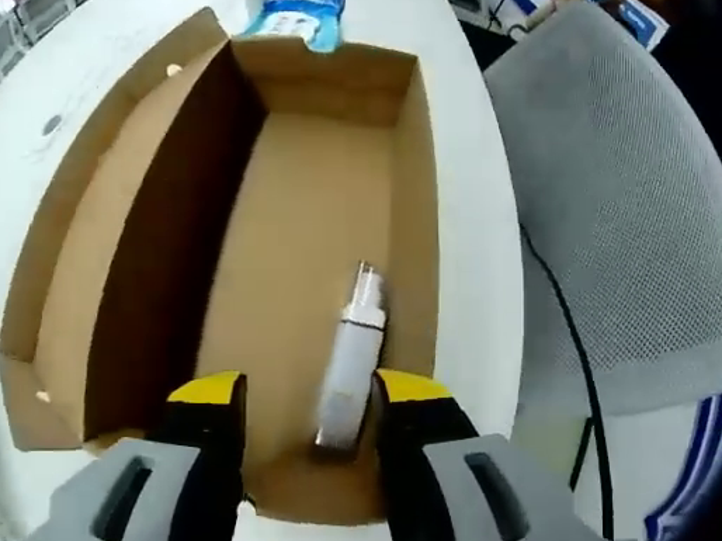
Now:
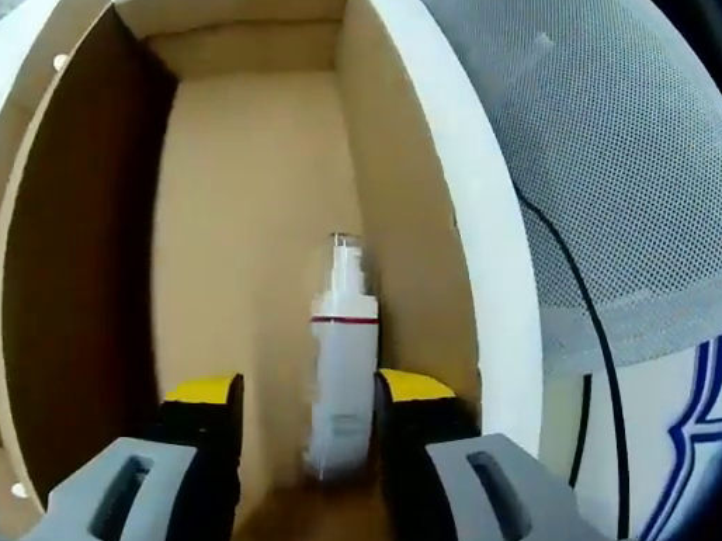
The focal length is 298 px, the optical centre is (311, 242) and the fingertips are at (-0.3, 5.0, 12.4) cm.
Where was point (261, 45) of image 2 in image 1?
[339, 99]
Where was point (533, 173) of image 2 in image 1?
[551, 238]
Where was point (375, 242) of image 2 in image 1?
[392, 273]
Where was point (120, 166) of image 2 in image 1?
[213, 170]
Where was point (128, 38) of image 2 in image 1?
[235, 70]
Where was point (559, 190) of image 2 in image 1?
[571, 256]
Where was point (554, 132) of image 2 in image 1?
[577, 203]
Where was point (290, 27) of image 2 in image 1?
[363, 91]
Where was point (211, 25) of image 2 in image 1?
[302, 76]
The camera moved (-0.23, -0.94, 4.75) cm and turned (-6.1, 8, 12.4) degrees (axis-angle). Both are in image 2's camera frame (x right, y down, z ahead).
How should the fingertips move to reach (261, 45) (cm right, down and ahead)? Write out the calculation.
Same point in image 1: (339, 99)
Lens distortion: too large to triangulate
Estimated depth ≈ 17.3 cm
Right of the camera ≈ -3.4 cm
Down from the camera ≈ -13.8 cm
Offset = (right, down, depth) - fingertips = (-3.4, -13.8, 17.3) - (-0.3, 5.0, 12.4) = (-3.1, -18.8, 4.9) cm
Between the fingers? no
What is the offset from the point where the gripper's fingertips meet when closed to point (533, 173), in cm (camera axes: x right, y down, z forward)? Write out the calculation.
Same point in image 1: (551, 238)
Lens distortion: too large to triangulate
Estimated depth ≈ 19.4 cm
Right of the camera ≈ 18.7 cm
Down from the camera ≈ -5.8 cm
Offset = (right, down, depth) - fingertips = (18.7, -5.8, 19.4) - (-0.3, 5.0, 12.4) = (19.0, -10.8, 7.0) cm
Between the fingers? no
